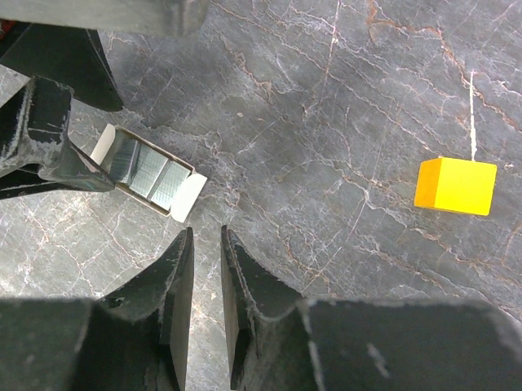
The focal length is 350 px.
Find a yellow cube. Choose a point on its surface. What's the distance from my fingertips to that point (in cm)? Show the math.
Where the fingertips would meet: pixel (206, 236), depth ~ 15.0 cm
Yellow cube: pixel (455, 183), depth ~ 17.0 cm
Forward = object depth - fingertip depth = 17.0 - 15.0 = 2.0 cm
Right of the fingertips ~ 12.1 cm
Down from the fingertips ~ -2.3 cm
Distance = sqrt(forward**2 + right**2 + down**2) = sqrt(2.0**2 + 12.1**2 + (-2.3)**2) = 12.5 cm
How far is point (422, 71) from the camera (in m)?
0.196
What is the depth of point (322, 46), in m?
0.203
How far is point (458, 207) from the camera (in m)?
0.170
